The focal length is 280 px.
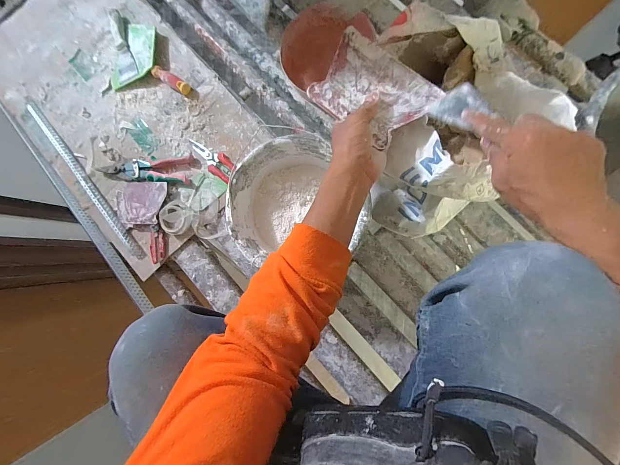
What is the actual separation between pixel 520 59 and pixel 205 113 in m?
0.725

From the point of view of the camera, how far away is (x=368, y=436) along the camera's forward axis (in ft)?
0.666

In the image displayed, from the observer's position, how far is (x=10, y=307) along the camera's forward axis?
879mm

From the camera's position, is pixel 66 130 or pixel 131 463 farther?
pixel 66 130

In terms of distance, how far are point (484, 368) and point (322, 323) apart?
15.3 cm

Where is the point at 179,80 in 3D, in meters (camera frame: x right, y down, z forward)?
(-0.317, -0.369, 0.676)

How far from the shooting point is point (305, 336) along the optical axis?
0.296m

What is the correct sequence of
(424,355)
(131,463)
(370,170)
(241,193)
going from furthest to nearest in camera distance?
(241,193), (370,170), (424,355), (131,463)

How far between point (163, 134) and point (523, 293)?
2.489 ft

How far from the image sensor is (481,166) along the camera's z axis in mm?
343

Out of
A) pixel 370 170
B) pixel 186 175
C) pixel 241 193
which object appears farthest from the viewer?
pixel 186 175

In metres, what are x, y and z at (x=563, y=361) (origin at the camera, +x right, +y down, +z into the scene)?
(0.176, 0.090, 0.195)

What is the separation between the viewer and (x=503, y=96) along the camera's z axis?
1.415 ft

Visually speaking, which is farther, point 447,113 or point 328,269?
point 447,113

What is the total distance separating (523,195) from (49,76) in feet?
3.469

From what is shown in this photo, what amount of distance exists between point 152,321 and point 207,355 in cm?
7.6

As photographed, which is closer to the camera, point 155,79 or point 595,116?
point 595,116

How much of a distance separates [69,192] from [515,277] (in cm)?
93.0

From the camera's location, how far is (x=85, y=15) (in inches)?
28.46

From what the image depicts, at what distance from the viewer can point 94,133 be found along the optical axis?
703 mm

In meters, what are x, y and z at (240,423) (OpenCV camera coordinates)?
(-0.055, 0.149, 0.217)

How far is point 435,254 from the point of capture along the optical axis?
0.604 m

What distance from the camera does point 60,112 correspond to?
0.717m
